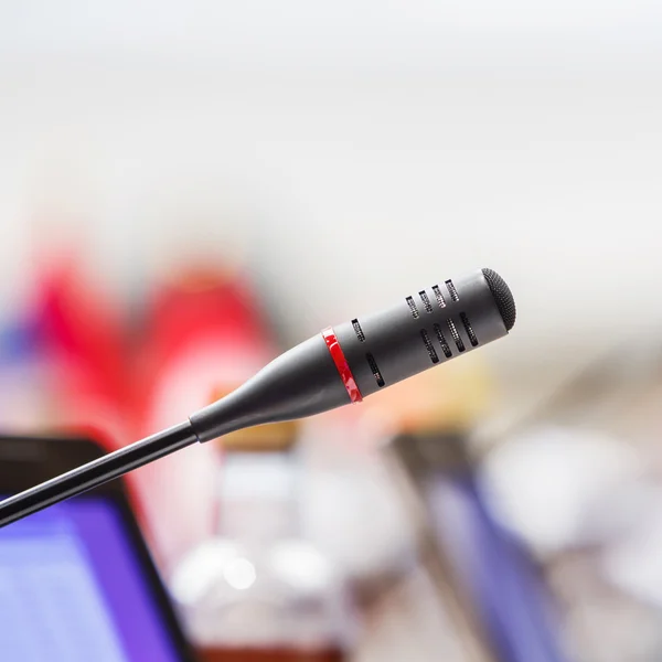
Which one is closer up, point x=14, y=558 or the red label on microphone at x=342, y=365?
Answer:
the red label on microphone at x=342, y=365
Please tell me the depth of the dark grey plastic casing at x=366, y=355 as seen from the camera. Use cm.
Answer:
27.8 centimeters
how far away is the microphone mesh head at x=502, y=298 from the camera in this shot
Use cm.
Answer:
28.1 centimeters
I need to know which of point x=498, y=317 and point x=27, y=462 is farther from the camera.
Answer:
point x=27, y=462
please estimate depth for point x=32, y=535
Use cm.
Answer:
35.5 centimeters
